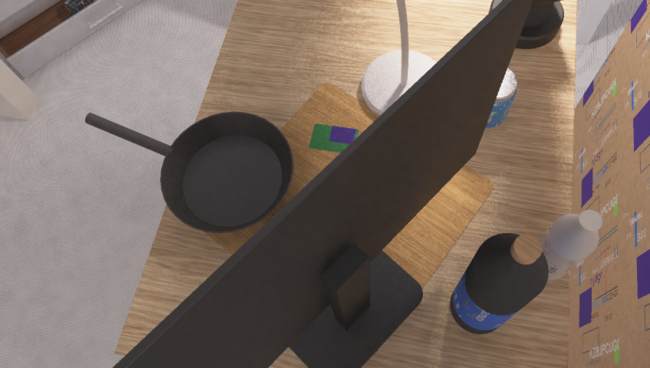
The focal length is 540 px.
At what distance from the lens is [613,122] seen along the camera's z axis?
3.759ft

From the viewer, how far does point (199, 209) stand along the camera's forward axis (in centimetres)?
97.1

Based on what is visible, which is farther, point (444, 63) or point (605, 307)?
point (605, 307)

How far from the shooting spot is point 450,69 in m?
0.49

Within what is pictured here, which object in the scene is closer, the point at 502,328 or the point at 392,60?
the point at 502,328

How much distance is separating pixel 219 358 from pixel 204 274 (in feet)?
1.31

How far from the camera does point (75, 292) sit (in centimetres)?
184.4

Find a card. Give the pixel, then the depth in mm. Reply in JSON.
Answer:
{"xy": [332, 137], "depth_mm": 1015}

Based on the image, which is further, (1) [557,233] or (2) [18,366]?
(2) [18,366]

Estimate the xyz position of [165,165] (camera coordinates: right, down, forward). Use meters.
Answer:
(-0.289, -0.034, 0.971)

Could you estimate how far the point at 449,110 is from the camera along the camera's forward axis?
1.892 feet

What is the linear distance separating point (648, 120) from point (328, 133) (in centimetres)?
58.0

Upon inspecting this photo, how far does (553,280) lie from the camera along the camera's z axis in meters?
0.88

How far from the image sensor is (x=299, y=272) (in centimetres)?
55.2

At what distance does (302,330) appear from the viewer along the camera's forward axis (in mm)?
740

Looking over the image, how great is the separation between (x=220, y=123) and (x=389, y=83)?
0.33m

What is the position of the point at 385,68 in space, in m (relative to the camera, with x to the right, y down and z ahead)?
(0.117, -0.225, 1.049)

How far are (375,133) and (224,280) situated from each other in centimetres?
17.3

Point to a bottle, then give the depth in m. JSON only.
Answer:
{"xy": [499, 282], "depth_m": 0.629}

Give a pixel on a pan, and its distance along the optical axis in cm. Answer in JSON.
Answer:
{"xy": [219, 169], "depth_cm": 100.2}
